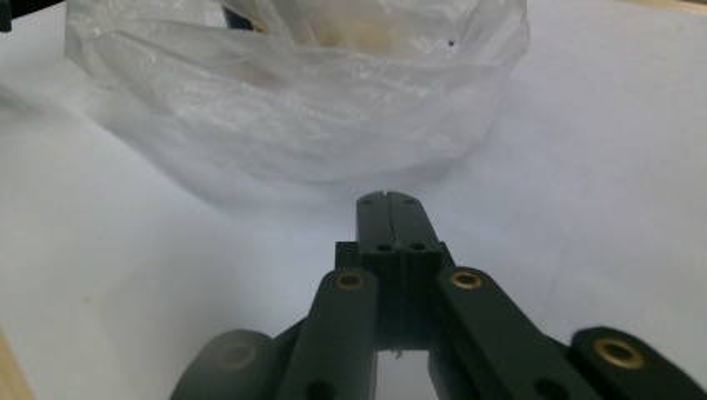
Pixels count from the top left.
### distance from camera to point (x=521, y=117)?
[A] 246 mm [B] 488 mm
[A] 246 mm

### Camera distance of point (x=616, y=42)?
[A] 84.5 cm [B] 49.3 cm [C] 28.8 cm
[C] 28.8 cm

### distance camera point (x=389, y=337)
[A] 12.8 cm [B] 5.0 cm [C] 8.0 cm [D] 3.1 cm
[C] 8.0 cm

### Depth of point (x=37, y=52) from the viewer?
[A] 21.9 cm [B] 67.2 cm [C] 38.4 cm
[C] 38.4 cm

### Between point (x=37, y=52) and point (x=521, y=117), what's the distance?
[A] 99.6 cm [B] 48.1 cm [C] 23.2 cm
[B] 48.1 cm

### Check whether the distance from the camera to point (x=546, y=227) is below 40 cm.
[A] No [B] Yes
[B] Yes

